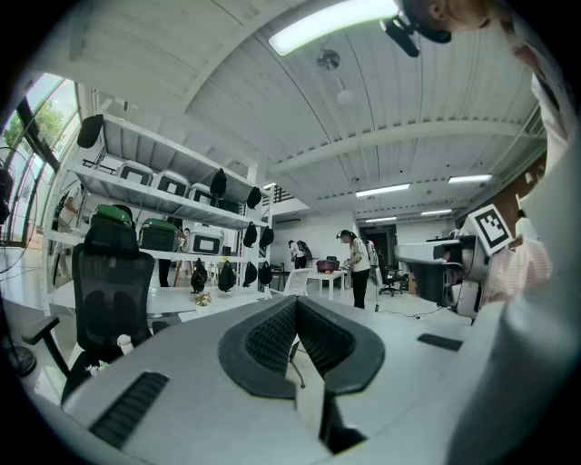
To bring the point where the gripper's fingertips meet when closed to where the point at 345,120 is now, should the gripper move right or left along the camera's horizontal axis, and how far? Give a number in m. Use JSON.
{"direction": "right", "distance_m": 0.757}

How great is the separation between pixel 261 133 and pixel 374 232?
5655 millimetres

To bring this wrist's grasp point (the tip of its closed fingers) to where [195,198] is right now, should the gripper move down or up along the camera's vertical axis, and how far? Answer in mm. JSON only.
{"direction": "up", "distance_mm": 352}

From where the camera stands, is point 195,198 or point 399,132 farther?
point 399,132

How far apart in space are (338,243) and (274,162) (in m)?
3.461

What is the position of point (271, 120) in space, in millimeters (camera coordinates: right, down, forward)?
(-314, -1623, 1679)

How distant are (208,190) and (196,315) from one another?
1.095m

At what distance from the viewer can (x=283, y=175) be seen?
3.006m

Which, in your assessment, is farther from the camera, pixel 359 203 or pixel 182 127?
pixel 359 203

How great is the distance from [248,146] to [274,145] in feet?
1.522

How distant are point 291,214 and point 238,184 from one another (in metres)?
4.141

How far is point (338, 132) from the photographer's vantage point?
1.858 meters

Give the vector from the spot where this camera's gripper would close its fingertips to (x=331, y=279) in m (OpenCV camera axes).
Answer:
(0.626, 0.743, 2.042)

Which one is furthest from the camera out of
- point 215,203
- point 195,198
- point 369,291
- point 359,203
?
point 359,203

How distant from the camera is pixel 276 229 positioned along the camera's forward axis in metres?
5.889

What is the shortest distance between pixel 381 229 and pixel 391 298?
342.6 cm

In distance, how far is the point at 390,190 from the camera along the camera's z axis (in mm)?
2578

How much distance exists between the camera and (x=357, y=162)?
8.198 ft

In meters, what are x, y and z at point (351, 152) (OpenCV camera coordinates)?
(1.087, -1.473, 2.243)

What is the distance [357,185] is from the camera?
339.7cm

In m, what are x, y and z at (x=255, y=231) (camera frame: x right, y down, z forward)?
(-0.397, 0.000, 1.411)

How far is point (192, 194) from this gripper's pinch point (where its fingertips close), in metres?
1.377

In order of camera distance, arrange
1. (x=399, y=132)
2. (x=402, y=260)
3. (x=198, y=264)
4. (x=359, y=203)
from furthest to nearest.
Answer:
(x=359, y=203) → (x=399, y=132) → (x=198, y=264) → (x=402, y=260)

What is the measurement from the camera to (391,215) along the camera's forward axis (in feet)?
16.001

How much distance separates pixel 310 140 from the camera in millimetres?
2072

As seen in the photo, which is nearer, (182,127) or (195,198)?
(195,198)

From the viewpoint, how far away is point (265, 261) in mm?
1606
